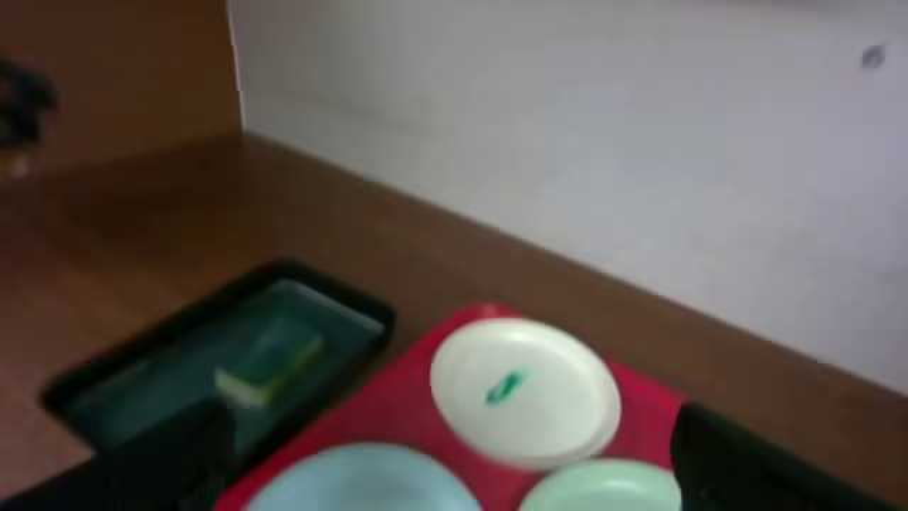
**Taking the blue plate at (361, 480) as the fixed target, in which direction, right or left, must the white plate at (525, 391) travel within the frame?**
left

**Need to move the gripper away from the mint plate at (610, 487) — which way sideways should it go?**
left

**Against the white plate at (525, 391), is the blue plate at (361, 480) down or up in the picture?**
down

**Toward the white plate at (525, 391), does the mint plate at (610, 487) need to move up or down in the image?**
up

